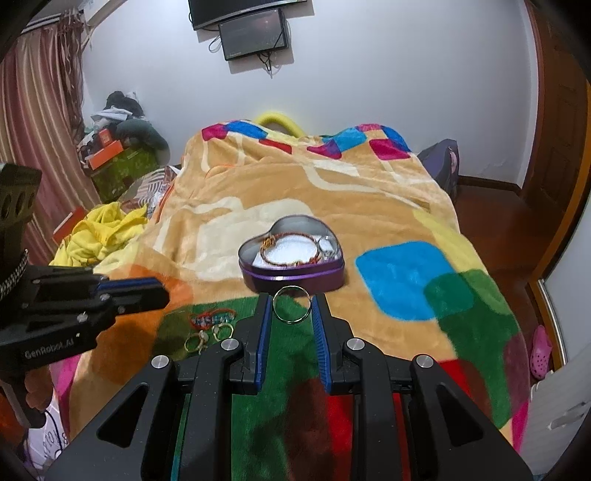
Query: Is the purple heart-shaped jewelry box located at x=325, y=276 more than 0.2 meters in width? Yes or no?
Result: No.
